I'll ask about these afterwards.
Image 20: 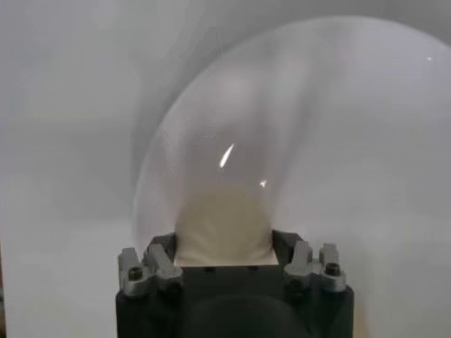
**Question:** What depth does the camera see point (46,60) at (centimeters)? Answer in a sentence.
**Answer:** I'd say 24.0cm.

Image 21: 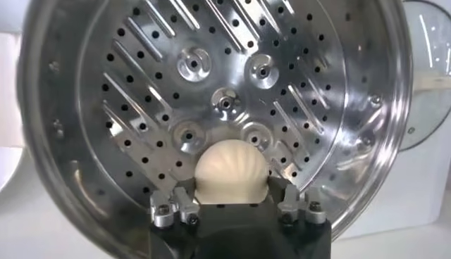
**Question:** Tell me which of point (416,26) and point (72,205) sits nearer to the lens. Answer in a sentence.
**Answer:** That would be point (72,205).

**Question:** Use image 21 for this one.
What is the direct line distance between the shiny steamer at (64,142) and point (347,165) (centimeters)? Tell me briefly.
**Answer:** Somewhere around 26.9cm.

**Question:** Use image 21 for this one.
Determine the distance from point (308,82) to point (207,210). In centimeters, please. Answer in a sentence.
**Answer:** It's about 18.1cm.

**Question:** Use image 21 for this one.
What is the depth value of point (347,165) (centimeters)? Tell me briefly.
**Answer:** 24.9cm or so.

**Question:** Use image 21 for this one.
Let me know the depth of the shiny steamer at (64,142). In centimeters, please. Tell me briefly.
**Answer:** Somewhere near 18.6cm.

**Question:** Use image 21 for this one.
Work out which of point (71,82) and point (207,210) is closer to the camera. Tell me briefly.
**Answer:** Point (207,210).

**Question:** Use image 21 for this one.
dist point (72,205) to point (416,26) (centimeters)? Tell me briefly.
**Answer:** Just about 59.7cm.

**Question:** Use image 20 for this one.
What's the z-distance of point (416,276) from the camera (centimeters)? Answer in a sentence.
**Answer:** Its depth is about 26.9cm.

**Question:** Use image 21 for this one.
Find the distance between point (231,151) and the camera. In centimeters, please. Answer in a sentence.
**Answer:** It's roughly 23.0cm from the lens.

